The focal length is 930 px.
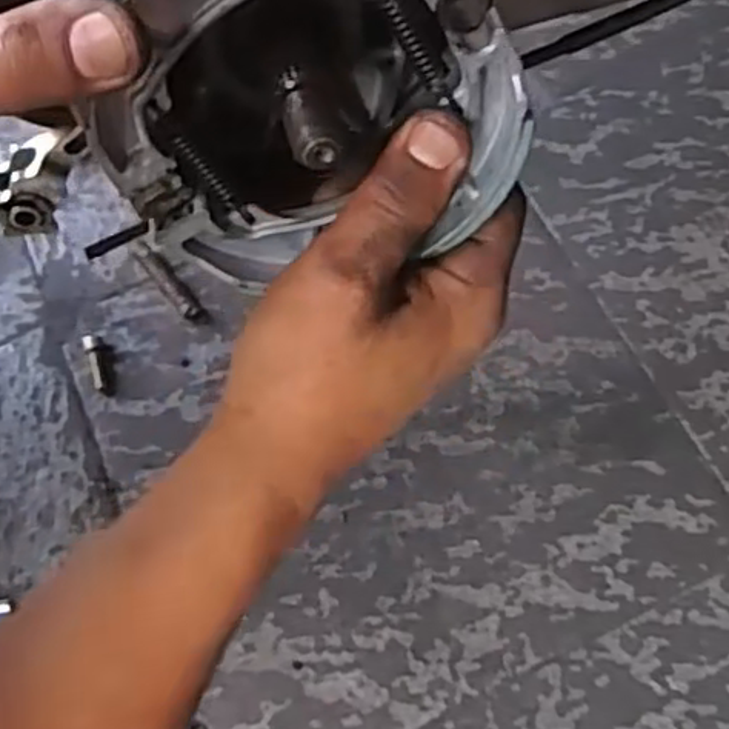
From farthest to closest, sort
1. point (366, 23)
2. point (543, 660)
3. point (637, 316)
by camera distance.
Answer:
point (637, 316)
point (543, 660)
point (366, 23)

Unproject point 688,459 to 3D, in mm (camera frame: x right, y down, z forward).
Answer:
(176, 50, 504)

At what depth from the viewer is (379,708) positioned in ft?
1.538

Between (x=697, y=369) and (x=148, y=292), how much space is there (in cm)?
32.8

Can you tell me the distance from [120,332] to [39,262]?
7.8cm

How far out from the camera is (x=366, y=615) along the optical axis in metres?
0.486

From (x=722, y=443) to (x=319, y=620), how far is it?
236 mm

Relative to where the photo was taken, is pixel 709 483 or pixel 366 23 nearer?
pixel 366 23

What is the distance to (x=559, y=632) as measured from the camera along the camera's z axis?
0.476 meters

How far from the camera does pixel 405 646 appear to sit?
1.571 feet

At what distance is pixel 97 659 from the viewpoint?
0.259m

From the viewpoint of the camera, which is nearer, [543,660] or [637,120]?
[543,660]

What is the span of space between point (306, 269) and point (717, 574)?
320 mm

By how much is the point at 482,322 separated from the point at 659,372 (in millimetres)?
270

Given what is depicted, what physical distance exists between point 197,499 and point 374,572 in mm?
235

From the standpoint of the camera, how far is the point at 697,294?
1.771 feet

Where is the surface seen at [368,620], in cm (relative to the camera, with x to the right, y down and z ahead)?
(0.2, 12.9, 48.5)

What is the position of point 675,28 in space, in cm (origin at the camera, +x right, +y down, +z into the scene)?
(21.6, -23.4, 62.1)

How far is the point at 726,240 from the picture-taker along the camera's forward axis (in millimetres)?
552

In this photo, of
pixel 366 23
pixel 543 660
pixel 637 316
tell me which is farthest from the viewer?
pixel 637 316

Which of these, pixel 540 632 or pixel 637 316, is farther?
pixel 637 316

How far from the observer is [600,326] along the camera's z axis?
538mm

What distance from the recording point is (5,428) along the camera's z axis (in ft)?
1.776
